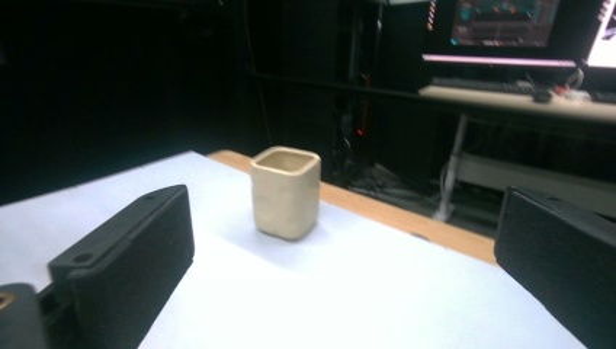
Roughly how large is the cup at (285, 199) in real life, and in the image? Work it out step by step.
Physical size ≈ 13.6 cm
Endpoints: (285, 147), (285, 239)
Size in the image = 239 - 147 = 92 px
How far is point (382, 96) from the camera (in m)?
1.23
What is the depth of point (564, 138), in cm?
166.1
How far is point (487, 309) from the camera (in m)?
0.35
